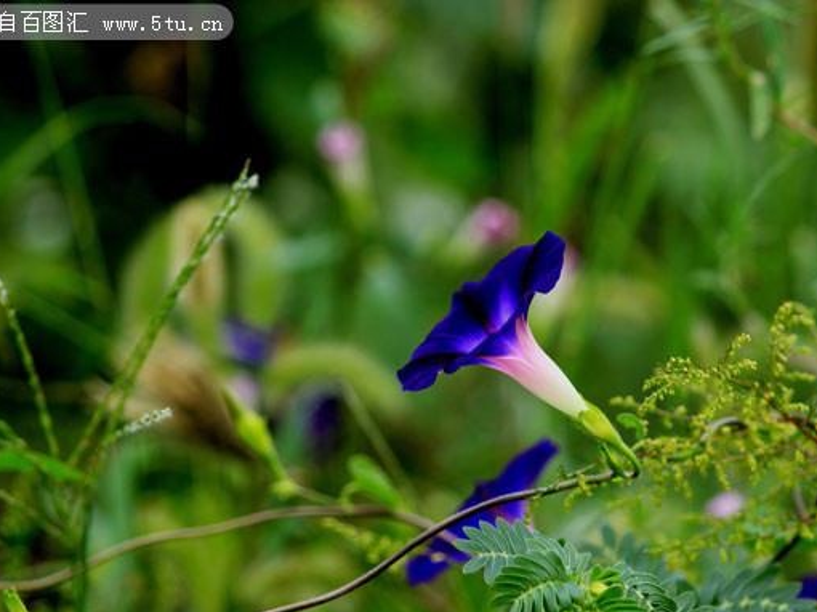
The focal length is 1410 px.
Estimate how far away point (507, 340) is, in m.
0.359
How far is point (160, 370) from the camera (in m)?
0.524
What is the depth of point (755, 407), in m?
0.340
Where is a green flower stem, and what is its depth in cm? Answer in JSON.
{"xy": [29, 370], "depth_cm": 38.5}
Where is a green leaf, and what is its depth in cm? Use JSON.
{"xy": [763, 607], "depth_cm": 35.3}
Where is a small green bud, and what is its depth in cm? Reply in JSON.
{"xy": [253, 431], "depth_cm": 41.5}
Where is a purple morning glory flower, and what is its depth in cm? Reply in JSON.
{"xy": [499, 329], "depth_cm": 36.4}
